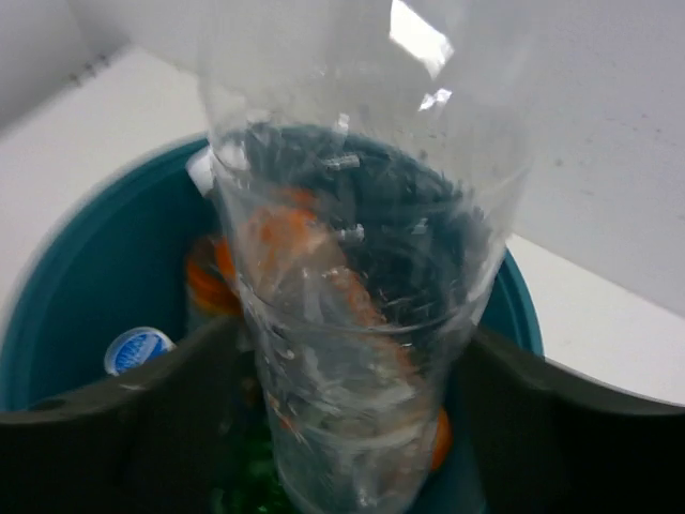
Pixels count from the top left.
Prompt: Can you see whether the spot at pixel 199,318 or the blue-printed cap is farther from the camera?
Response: the spot at pixel 199,318

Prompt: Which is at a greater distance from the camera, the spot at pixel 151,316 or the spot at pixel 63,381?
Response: the spot at pixel 151,316

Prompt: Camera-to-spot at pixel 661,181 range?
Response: approximately 42.9cm

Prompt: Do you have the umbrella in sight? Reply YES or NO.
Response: NO

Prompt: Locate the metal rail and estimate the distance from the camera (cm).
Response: no metal rail in view

